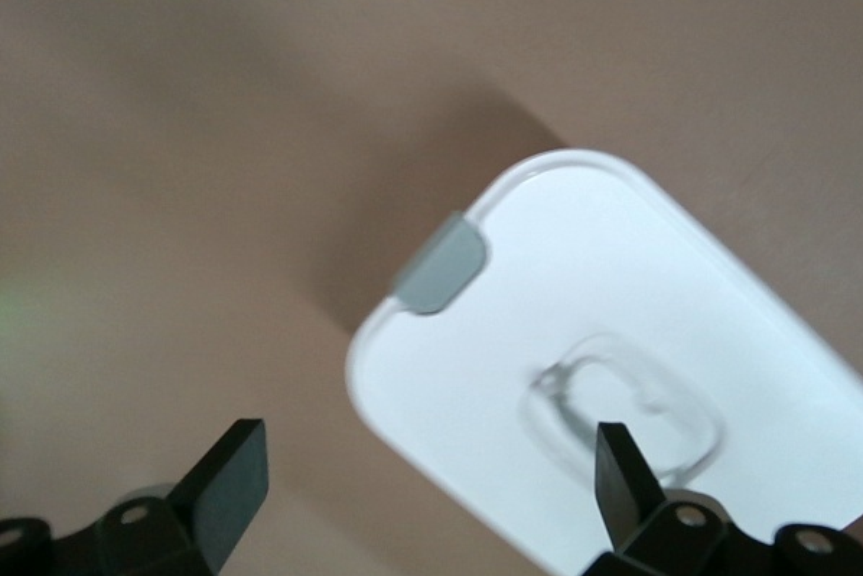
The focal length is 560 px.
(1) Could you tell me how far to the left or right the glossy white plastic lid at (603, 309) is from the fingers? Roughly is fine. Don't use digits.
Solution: Nine centimetres to the right.
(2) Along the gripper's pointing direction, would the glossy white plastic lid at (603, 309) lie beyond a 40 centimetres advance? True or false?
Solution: False.
